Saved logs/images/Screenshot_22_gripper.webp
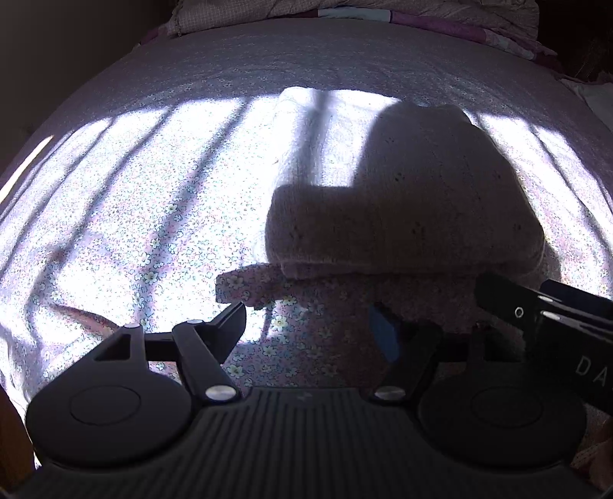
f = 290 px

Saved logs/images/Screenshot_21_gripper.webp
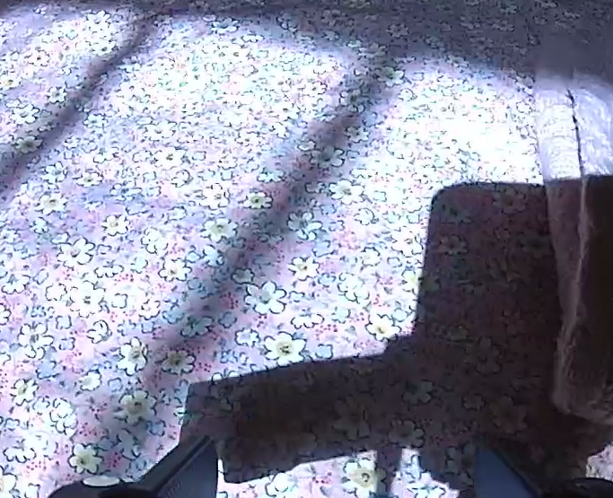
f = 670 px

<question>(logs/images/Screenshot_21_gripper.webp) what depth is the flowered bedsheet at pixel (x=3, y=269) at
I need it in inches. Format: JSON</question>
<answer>{"estimate_in": 9.1}</answer>
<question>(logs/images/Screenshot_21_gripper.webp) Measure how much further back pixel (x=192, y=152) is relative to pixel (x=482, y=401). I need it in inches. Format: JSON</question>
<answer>{"estimate_in": 2.9}</answer>
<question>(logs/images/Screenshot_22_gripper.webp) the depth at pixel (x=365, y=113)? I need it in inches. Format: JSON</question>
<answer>{"estimate_in": 10.6}</answer>
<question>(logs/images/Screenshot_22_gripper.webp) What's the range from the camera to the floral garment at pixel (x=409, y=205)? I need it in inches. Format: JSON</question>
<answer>{"estimate_in": 7.6}</answer>
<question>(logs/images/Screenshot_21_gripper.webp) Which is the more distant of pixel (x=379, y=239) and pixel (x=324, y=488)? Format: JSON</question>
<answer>{"estimate": "pixel (x=379, y=239)"}</answer>
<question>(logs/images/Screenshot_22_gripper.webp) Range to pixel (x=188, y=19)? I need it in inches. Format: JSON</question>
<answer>{"estimate_in": 30.7}</answer>
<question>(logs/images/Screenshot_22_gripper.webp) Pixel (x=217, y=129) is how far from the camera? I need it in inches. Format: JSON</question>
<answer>{"estimate_in": 12.9}</answer>
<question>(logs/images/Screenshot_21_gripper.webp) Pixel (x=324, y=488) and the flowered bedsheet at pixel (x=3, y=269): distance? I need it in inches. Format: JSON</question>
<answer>{"estimate_in": 5.6}</answer>
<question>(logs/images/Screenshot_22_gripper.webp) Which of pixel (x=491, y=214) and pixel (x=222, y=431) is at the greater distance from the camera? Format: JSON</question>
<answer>{"estimate": "pixel (x=491, y=214)"}</answer>
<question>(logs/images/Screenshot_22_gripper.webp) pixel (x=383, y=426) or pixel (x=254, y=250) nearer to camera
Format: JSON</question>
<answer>{"estimate": "pixel (x=383, y=426)"}</answer>
